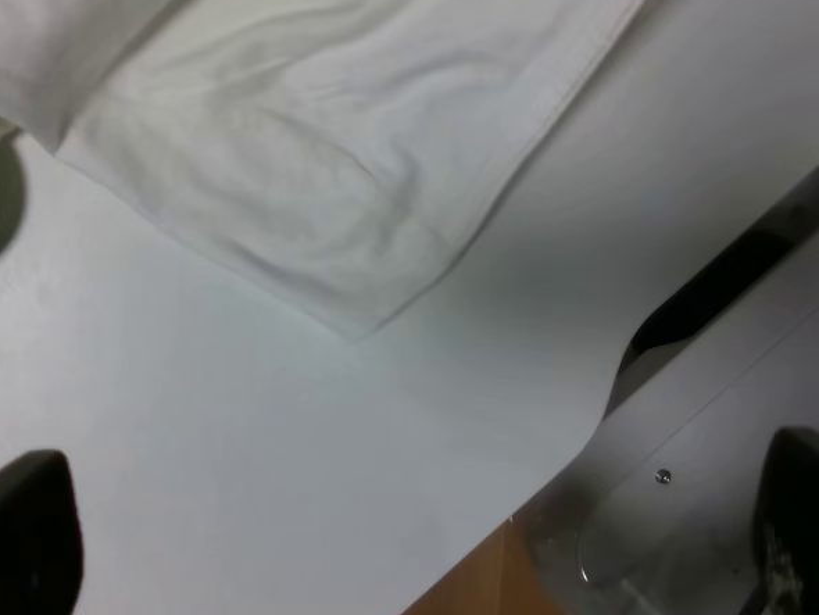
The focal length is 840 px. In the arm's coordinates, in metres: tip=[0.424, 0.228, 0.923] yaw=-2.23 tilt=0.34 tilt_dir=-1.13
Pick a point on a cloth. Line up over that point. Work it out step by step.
Cloth: at (321, 120)
Where the gripper would land: (305, 322)
Error right in the picture ≈ 0.006 m
Error up in the picture ≈ 0.076 m
Picture right, in the arm's axes = (cos(yaw), sin(yaw)) = (cos(-2.23), sin(-2.23)) = (-0.612, -0.790)
Picture up, in the arm's axes = (-sin(yaw), cos(yaw)) = (0.790, -0.612)
Move = error right · picture right + error up · picture up = 0.006 · (-0.612, -0.790) + 0.076 · (0.790, -0.612) = (0.056, -0.051) m
New position = tip + move = (0.424, 0.228) + (0.056, -0.051) = (0.480, 0.177) m
Distance to move = √(0.056² + (-0.051)²) = 0.076 m
Lined up before the move (within 0.02 m)? 0.076 ≥ 0.02, so no
